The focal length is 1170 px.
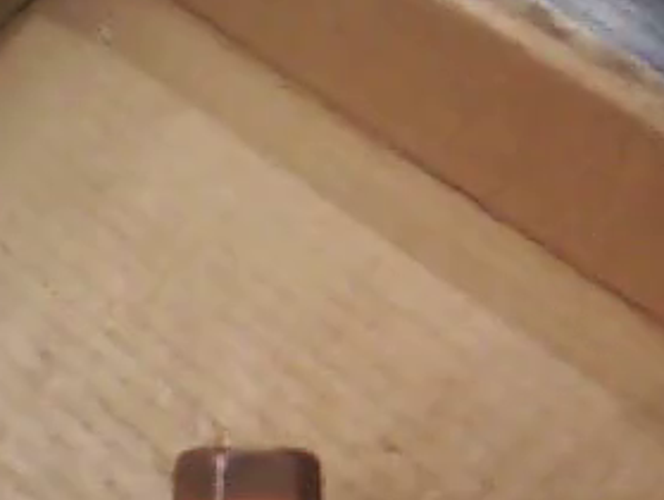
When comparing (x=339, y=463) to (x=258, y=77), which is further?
(x=258, y=77)

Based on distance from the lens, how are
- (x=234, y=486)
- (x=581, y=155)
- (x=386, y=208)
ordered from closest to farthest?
1. (x=234, y=486)
2. (x=581, y=155)
3. (x=386, y=208)

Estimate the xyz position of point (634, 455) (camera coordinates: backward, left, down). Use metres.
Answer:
(-0.167, -0.042, 0.029)

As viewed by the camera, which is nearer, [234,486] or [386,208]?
[234,486]

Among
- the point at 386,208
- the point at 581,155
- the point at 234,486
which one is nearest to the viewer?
the point at 234,486

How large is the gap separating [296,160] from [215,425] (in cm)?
4.5

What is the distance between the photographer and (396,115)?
0.595 feet

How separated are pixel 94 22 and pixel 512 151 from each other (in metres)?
0.077

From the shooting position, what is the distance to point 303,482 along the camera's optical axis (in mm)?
112

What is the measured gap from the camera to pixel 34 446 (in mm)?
171

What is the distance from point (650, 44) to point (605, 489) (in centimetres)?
7.5

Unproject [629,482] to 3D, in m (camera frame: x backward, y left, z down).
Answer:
(-0.165, -0.041, 0.033)

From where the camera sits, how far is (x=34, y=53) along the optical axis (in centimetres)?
19.6

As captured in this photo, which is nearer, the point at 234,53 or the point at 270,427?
the point at 270,427

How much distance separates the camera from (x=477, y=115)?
16.9 cm

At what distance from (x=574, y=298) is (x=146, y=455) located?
0.223 feet

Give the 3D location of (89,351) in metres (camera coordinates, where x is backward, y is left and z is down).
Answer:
(-0.176, 0.037, 0.015)

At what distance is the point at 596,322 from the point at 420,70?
46mm

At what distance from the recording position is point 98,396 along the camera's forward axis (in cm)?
17.3

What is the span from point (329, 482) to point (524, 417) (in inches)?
1.17

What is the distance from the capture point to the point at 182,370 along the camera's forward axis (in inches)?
6.85

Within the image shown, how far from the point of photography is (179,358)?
0.574 ft

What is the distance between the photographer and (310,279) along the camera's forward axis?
17.9 centimetres
